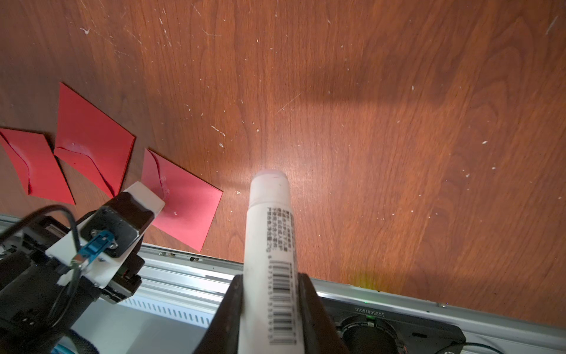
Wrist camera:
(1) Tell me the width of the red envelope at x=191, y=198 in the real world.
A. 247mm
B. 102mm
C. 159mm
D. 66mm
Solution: B.
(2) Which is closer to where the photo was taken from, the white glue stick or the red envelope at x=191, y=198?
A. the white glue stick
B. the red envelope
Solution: A.
